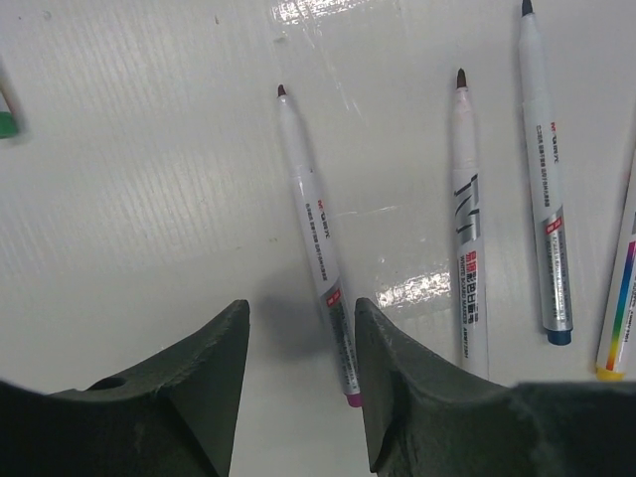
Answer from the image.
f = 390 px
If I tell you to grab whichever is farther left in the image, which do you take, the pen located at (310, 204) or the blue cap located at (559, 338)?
the pen

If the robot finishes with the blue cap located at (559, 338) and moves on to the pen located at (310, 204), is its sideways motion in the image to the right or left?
left

